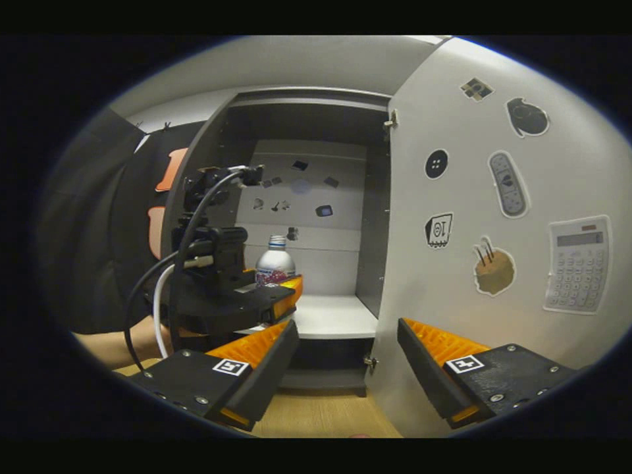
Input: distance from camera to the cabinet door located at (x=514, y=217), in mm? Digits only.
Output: 79
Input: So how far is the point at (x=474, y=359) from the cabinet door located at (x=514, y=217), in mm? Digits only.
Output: 91
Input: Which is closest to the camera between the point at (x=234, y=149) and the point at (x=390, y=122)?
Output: point at (x=390, y=122)
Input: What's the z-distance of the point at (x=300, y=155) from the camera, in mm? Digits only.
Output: 530
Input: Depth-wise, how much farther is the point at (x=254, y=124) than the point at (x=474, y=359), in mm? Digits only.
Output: 360
